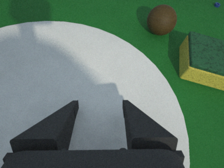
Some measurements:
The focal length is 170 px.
> In the image seen by the wrist camera, must the arm shift upward or downward to aim at the nut?
up
> If I'm the end effector, what's the offset to the sponge from my fingertips? I need it in centimetres. No need to be exact.
right 12, up 3, forward 5
> How much do the fingers need to go left or right to get in line with the ball? I need it in centimetres. No need to be exact.
right 8
> how far left or right do the fingers have to go to be in line with the nut
I need it in centimetres. No need to be exact.
right 22
> How far is the nut beyond where the jaws currently end, along the gripper axis? I need it in centimetres. No need to be exact. Leave out the unit.
22
> In the approach direction, what's the distance between the fingertips and the ball? I need it in centimetres. No need to be exact. Leave out the unit.
10
